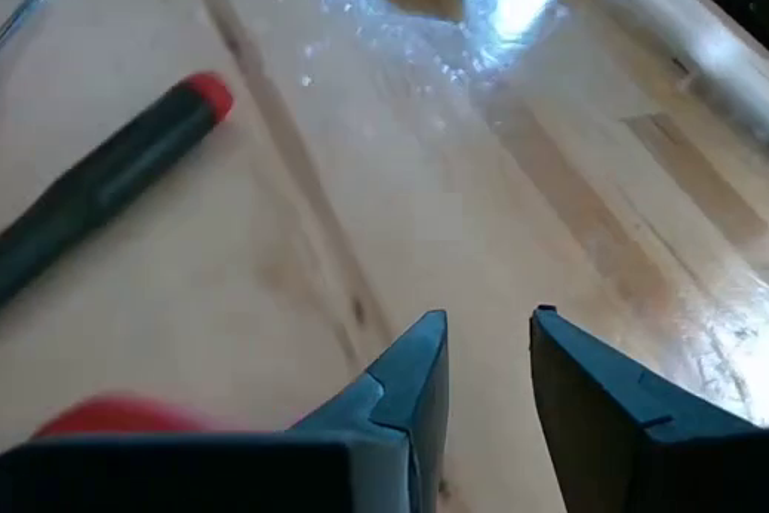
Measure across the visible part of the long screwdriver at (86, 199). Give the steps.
Actual span ≈ 1.5 cm
Opposite edges: (65, 173), (106, 224)
Span in the image = √((106 − 65)² + (224 − 173)²) = 65 px
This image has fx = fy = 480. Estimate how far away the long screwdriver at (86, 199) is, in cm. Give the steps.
Distance from the camera = focal length × actual span / span in the image = 480 × 1.5 / 65 = 11.1 cm
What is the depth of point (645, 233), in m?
0.197
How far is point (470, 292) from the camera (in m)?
0.145
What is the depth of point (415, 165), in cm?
16.7
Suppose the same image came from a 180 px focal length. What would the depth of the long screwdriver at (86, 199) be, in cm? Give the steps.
Distance from the camera = focal length × actual span / span in the image = 180 × 1.5 / 65 = 4.2 cm
